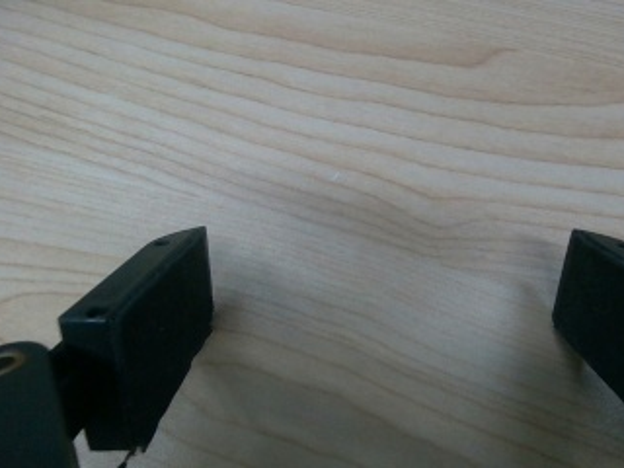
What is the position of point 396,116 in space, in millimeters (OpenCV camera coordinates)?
(26, -37, 130)

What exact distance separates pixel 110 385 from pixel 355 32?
5.26 inches

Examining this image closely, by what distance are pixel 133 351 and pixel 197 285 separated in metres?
0.022

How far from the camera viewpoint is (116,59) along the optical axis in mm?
149

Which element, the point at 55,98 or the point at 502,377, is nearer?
the point at 502,377

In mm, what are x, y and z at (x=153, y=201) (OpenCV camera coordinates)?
(-44, -9, 122)

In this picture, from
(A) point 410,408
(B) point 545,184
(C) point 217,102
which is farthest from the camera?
(C) point 217,102

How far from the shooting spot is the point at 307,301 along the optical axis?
0.353 feet

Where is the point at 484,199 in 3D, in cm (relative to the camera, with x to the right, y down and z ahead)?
(4.8, -1.0, 11.5)

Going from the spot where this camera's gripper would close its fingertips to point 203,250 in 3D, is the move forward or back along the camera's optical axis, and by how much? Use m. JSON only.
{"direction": "back", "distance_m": 0.023}

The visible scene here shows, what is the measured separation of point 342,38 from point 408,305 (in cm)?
9.7

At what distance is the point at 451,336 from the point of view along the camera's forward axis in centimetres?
10.1

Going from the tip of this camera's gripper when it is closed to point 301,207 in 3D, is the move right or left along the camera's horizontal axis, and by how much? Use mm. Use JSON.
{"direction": "left", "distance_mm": 19}

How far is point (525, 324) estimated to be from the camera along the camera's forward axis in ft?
0.329

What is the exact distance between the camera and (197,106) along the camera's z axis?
5.38 inches

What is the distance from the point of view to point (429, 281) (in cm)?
10.7

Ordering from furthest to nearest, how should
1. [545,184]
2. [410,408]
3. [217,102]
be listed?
[217,102], [545,184], [410,408]

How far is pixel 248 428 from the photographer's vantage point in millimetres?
97

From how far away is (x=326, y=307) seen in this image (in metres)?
0.106

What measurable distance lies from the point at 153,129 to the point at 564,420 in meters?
0.136

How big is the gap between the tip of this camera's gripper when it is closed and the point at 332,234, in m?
0.013

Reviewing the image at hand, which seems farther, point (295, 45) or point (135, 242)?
point (295, 45)

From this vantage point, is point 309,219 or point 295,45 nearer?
point 309,219

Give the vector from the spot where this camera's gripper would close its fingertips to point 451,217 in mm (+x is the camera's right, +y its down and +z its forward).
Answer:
(22, -11, 2)

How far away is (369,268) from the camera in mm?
110

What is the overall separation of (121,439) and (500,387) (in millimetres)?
79

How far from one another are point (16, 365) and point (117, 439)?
0.060ft
